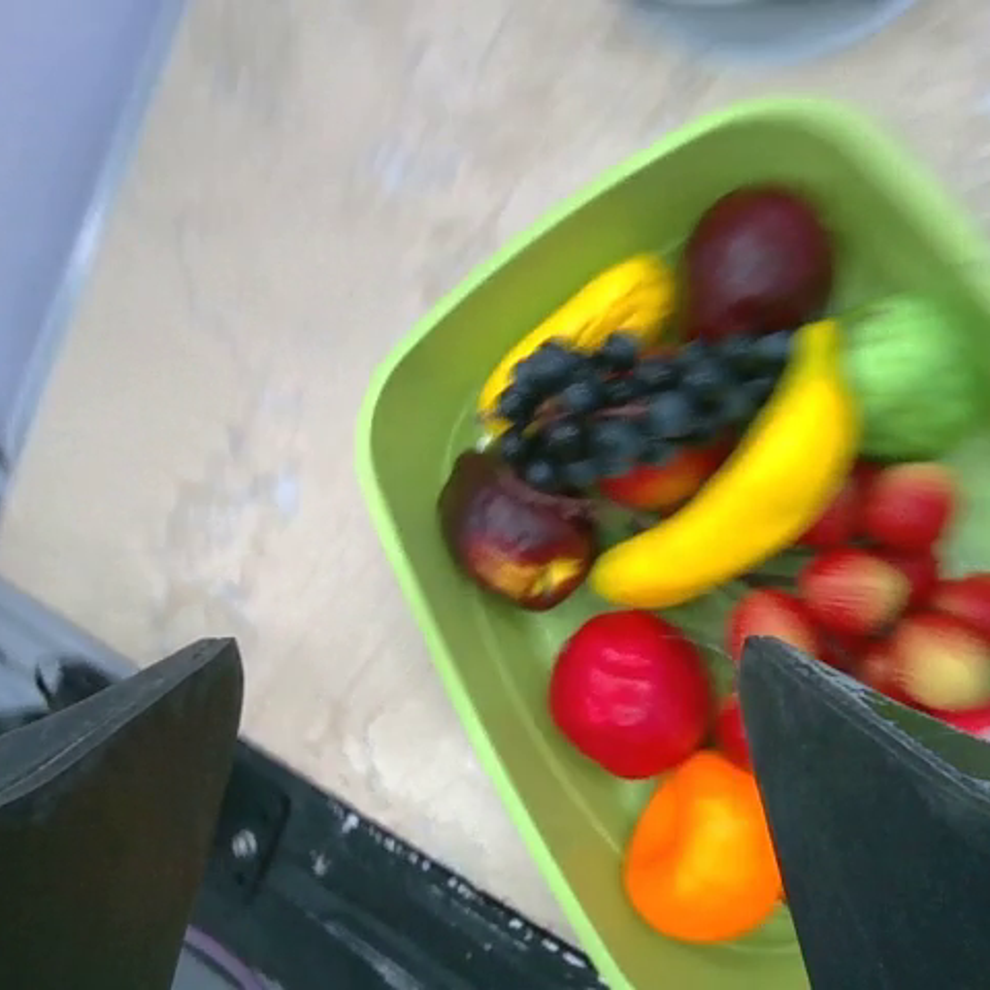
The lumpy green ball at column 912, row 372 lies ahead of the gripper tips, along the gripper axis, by 19.7 cm.
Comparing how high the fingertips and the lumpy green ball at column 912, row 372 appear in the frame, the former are lower.
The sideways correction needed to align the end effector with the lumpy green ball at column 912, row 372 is 16.4 cm right.
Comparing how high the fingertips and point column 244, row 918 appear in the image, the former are higher.
